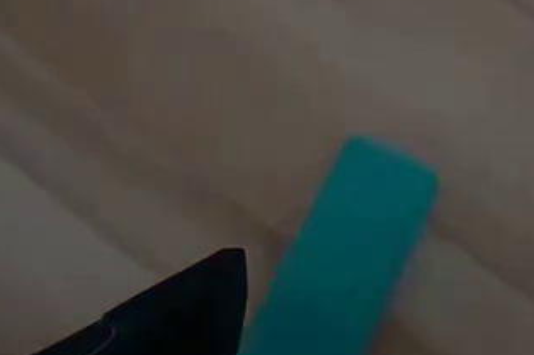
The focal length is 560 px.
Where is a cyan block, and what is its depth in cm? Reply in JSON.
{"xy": [320, 311], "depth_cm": 12.5}
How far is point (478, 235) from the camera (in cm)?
13.4
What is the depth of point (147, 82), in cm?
14.4
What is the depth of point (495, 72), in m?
0.146
